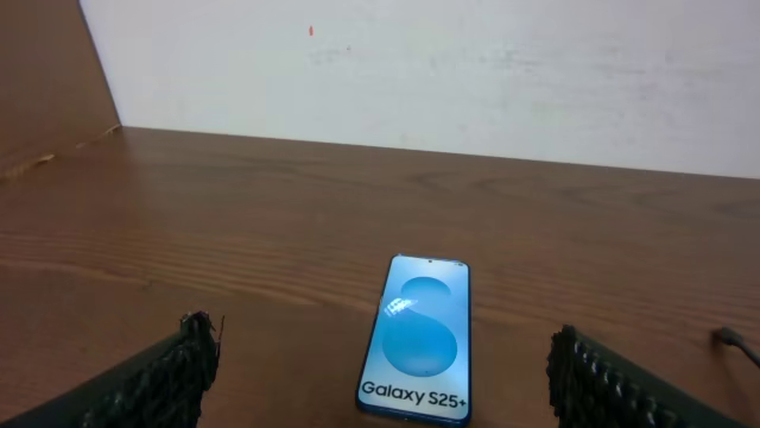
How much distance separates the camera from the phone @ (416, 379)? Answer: About 25.7 cm.
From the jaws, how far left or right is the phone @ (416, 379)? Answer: Right by 2.3 cm.
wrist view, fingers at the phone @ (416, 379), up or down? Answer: Down.
